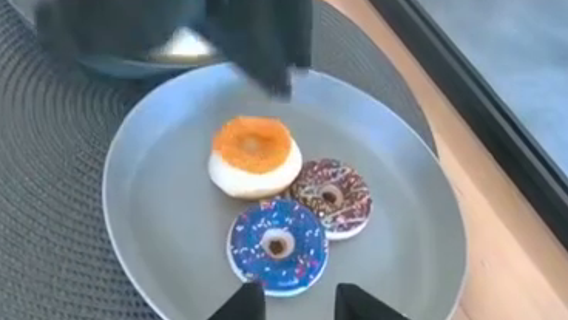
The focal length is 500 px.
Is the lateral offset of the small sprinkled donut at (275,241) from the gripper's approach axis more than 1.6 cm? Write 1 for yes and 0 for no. 1
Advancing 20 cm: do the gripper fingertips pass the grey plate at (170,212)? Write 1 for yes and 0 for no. 1
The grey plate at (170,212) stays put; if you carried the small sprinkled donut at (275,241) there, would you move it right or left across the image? left
